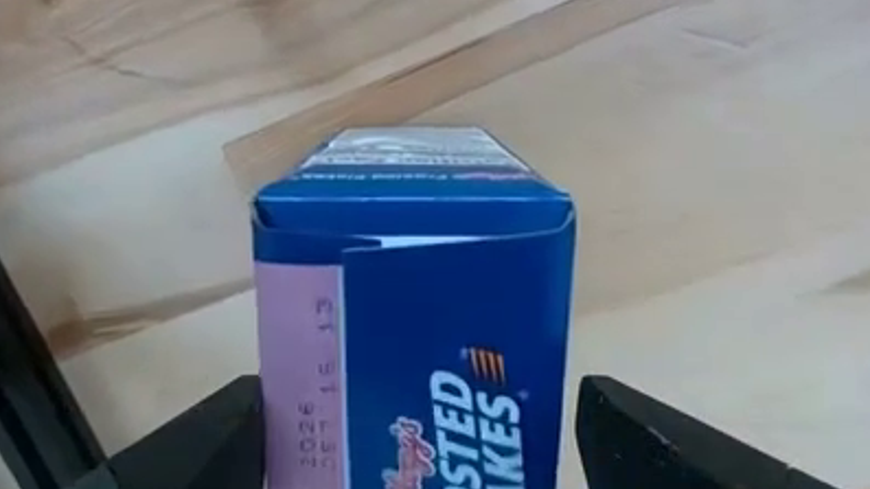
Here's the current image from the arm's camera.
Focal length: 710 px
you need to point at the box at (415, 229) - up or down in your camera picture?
up
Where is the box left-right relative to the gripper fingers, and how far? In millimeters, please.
4 millimeters left
